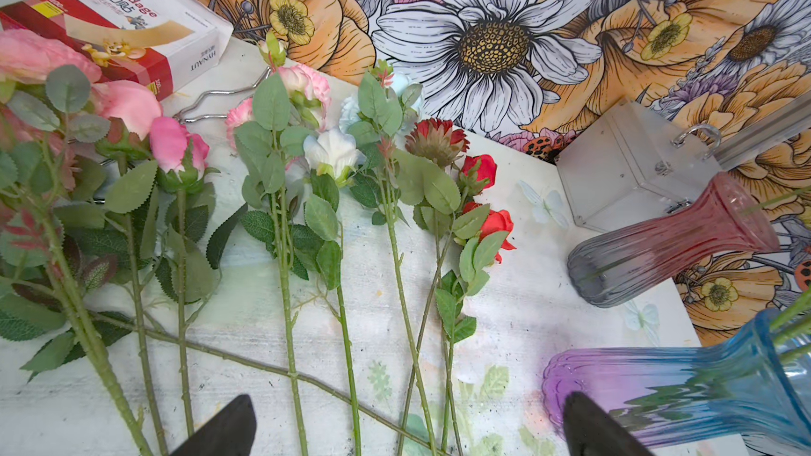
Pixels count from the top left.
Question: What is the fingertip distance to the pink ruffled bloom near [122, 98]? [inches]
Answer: 13.3 in

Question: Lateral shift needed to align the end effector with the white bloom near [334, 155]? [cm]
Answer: Left by 8.7 cm

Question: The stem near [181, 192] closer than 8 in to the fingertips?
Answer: No

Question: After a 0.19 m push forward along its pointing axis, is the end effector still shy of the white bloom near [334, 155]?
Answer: Yes

